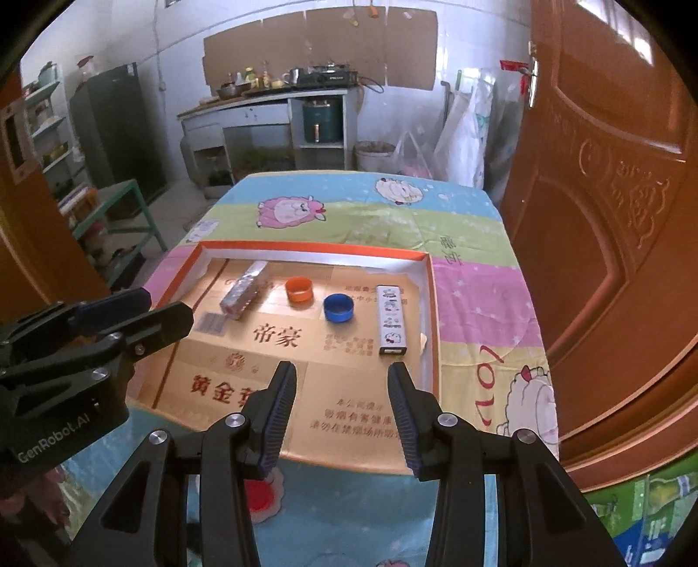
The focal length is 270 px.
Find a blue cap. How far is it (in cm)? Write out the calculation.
Pixel: (338, 305)
Edge pixels: (323, 307), (353, 307)
Size in the image = 353 - 323 = 30 px
Real size ≈ 3.0 cm
Distance = focal length × real size / size in the image = 270 × 3.0 / 30 = 27.0 cm
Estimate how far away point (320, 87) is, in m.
1.139
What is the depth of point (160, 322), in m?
0.106
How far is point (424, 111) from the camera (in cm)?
149.2
